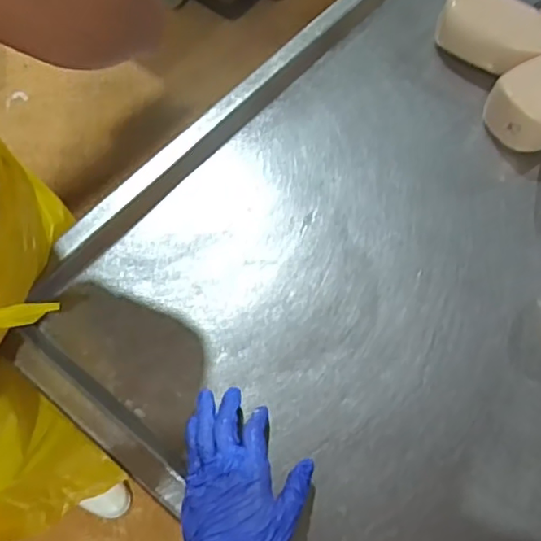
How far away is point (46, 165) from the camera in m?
1.63

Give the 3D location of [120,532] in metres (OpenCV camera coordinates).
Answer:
(-0.309, 0.543, 1.242)

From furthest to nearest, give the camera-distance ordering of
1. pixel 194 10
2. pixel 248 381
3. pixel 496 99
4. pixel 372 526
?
pixel 194 10 > pixel 496 99 > pixel 248 381 > pixel 372 526

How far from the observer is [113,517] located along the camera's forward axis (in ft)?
4.08

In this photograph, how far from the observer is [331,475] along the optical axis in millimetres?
562

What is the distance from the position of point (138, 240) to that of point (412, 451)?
1.189 feet

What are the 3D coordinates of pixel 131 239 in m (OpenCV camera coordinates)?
(-0.152, -0.034, 0.663)

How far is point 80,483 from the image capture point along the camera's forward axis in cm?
103.6

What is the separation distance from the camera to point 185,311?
63.4cm

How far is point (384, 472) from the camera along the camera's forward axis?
0.56m

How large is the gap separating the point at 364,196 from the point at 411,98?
0.17m

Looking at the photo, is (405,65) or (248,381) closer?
(248,381)

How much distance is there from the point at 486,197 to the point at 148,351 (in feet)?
1.41

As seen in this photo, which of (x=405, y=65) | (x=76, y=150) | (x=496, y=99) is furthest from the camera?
(x=76, y=150)

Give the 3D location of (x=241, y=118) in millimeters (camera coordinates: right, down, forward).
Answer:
(-35, -183, 728)

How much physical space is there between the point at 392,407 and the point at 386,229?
0.21 m

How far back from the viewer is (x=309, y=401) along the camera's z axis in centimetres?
59.7

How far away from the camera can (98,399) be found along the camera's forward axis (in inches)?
22.53

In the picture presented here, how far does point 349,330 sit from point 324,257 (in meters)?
0.09

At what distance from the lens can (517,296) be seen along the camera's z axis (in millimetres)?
640

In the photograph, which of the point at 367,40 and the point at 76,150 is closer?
the point at 367,40

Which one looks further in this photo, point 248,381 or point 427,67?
point 427,67

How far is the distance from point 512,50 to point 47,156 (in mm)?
1253
